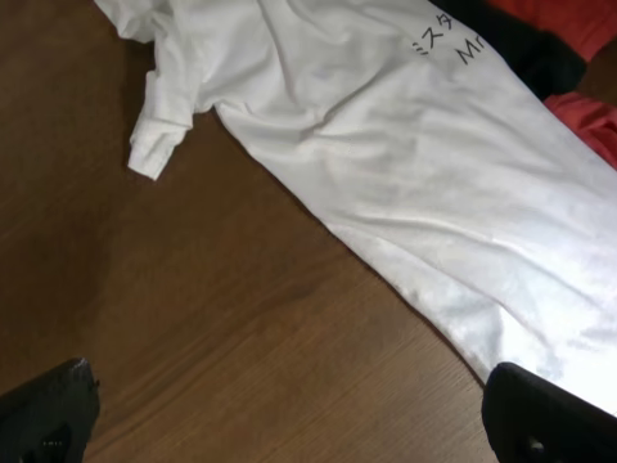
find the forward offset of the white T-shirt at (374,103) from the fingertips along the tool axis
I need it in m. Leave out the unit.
0.248
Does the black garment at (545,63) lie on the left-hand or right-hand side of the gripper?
right
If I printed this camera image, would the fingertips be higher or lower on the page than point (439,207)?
lower
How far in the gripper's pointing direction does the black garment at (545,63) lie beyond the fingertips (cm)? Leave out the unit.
26.9
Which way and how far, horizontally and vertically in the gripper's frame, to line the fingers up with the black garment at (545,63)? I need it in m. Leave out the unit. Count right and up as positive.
[0.193, 0.056]
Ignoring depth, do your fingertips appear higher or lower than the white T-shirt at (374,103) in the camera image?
lower
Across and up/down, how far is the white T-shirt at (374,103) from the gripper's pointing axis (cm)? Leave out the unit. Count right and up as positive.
[6.1, 2.8]
